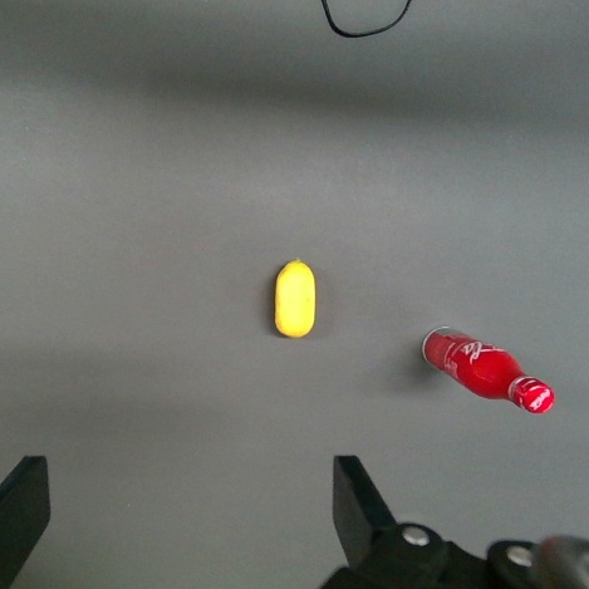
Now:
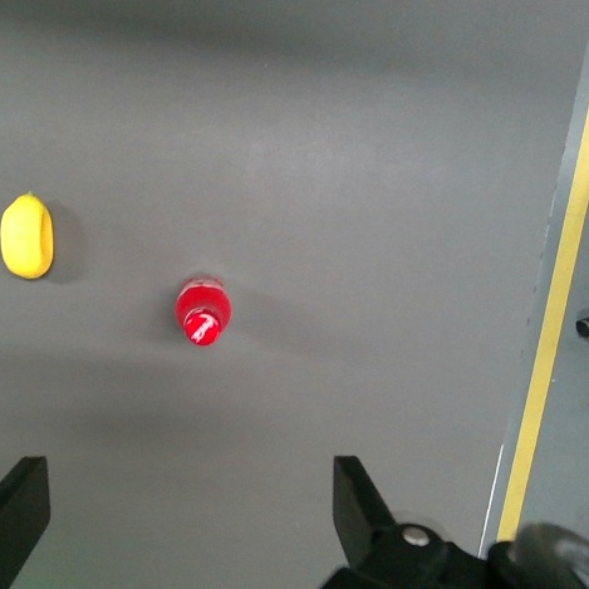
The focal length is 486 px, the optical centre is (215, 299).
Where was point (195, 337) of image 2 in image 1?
[536, 406]
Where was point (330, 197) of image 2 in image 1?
[568, 256]
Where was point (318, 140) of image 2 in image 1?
[558, 203]
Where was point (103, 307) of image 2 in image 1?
[353, 362]
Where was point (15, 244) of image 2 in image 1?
[291, 307]
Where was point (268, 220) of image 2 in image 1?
[509, 278]
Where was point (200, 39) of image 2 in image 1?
[451, 115]
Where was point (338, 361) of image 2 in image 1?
[571, 408]
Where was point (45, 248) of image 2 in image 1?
[315, 311]
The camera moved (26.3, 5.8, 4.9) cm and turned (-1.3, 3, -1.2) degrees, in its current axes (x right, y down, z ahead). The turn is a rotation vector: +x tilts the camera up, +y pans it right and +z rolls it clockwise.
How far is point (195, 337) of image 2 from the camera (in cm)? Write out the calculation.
Match in image 1: (536, 406)
Lens distortion: small
Corrected for the turn = (536, 406) rotated by (1.3, -3, 1.2) degrees = (497, 397)
Disparity in x = 497 − 195 = 302 px
Pixels from centre = 497 − 215 = 282 px
Depth = (focal length × move right − pixels from centre × move ahead) / disparity = (486 × 26.3 − 282 × 4.9) / 302 = (12781.8 − 1381.8) / 302 = 11400 / 302 = 37.7 cm
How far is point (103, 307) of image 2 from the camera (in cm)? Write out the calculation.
Match in image 1: (353, 362)
Lens distortion: small
Corrected for the turn = (353, 362) rotated by (1.3, -3, 1.2) degrees = (324, 353)
Disparity in x = 324 − 103 = 221 px
Pixels from centre = 324 − 215 = 109 px
Depth = (focal length × move right − pixels from centre × move ahead) / disparity = (486 × 26.3 − 109 × 4.9) / 221 = (12781.8 − 534.1) / 221 = 12247.7 / 221 = 55.4 cm
